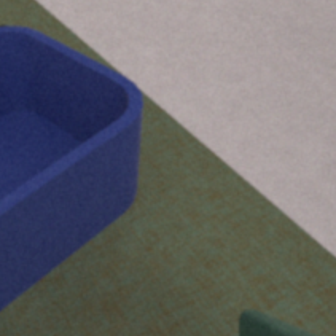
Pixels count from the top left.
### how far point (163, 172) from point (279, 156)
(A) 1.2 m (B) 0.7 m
A

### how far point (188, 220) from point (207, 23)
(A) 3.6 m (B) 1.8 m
B

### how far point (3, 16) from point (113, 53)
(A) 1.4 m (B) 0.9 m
A

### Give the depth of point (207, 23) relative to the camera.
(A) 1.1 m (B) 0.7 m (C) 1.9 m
C

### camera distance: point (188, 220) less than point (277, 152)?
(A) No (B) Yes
B

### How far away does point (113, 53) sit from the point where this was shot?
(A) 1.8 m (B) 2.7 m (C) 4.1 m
A

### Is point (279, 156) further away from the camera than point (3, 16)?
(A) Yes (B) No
A

